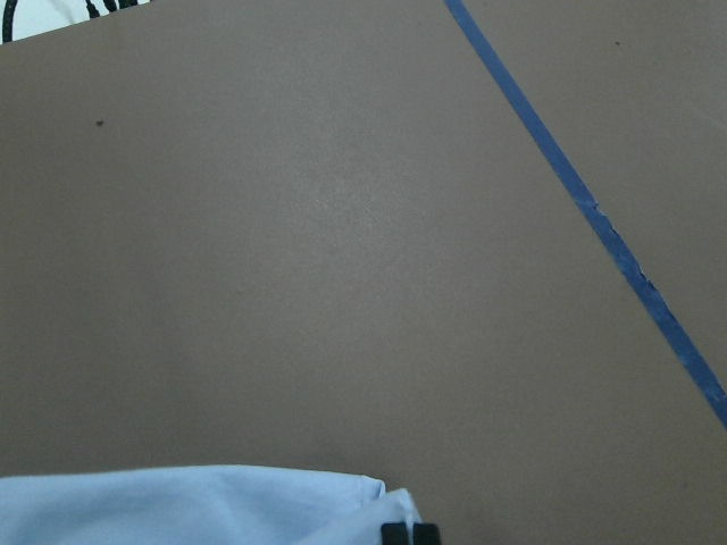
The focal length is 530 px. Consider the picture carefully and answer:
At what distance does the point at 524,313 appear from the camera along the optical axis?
242 mm

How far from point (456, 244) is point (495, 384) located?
0.227ft

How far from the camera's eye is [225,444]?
217 millimetres

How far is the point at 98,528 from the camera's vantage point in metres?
0.203

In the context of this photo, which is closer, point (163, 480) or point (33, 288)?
point (163, 480)

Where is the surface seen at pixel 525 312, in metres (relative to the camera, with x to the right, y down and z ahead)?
(0.074, 0.019, 0.242)

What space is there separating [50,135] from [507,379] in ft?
0.862

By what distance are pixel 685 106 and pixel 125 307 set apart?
312 mm

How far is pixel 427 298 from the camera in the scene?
9.63 inches

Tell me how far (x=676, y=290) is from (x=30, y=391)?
0.295 m

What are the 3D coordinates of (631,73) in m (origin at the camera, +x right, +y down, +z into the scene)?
(0.153, -0.114, 0.301)

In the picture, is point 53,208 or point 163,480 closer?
point 163,480

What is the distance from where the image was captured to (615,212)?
264mm

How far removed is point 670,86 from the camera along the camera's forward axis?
298 mm

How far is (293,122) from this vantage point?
28.4 centimetres

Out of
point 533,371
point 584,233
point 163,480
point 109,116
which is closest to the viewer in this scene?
point 163,480

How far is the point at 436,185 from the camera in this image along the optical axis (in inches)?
10.59

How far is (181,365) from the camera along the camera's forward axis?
0.755ft

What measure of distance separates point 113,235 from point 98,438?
0.095 meters

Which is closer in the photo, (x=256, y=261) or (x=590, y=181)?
(x=256, y=261)

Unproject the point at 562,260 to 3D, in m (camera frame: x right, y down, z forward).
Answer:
(0.095, -0.005, 0.253)

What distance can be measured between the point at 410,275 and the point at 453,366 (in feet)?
0.154

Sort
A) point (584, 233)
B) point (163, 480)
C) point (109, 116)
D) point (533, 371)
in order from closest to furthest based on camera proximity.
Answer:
point (163, 480)
point (533, 371)
point (584, 233)
point (109, 116)
